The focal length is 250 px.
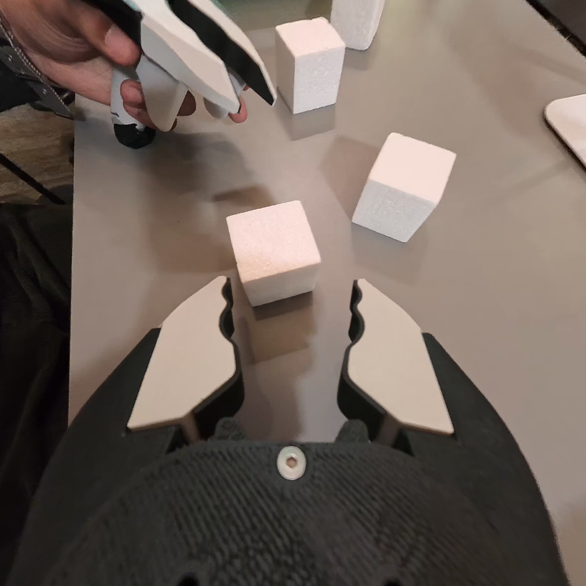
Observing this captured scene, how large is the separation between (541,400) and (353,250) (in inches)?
6.48

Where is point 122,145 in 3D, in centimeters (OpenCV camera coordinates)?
(-16.6, -14.4, 23.9)

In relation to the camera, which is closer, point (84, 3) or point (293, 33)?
point (84, 3)

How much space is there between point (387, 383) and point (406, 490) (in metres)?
0.028

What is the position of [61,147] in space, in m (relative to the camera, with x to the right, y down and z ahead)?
(-1.087, -0.680, 1.153)

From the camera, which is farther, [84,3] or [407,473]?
[84,3]

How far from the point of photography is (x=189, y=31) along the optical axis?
0.136 m

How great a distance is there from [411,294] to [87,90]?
31.2 cm

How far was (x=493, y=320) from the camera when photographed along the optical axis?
18.6cm

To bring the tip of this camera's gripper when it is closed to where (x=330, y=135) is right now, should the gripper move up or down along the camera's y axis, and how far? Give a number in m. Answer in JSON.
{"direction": "up", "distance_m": 0.152}

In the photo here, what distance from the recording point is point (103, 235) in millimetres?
205

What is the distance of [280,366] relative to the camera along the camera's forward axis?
0.565 feet

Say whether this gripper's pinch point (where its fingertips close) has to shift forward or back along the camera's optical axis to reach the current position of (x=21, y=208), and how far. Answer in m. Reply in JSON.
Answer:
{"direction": "forward", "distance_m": 0.152}

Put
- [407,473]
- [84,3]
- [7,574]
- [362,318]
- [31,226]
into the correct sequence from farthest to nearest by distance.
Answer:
1. [31,226]
2. [7,574]
3. [84,3]
4. [362,318]
5. [407,473]

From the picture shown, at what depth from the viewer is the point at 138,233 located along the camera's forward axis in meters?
0.206

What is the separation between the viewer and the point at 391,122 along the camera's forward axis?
25.4cm

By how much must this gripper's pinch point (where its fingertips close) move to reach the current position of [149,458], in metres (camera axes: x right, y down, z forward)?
(-0.031, 0.043, -0.092)

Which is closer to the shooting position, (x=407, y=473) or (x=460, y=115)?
(x=407, y=473)

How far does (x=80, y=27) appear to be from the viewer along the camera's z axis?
14.3cm

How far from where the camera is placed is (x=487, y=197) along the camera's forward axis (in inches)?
8.82

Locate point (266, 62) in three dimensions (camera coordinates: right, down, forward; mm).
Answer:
(-30, -266, 284)

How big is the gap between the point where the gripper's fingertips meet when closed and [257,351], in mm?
63

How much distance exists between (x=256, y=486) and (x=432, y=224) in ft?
0.759

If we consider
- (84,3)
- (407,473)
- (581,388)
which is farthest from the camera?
(581,388)

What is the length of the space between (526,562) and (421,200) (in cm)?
17.0

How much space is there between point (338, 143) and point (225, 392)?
25.7 centimetres

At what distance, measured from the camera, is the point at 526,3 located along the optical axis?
1.089 feet
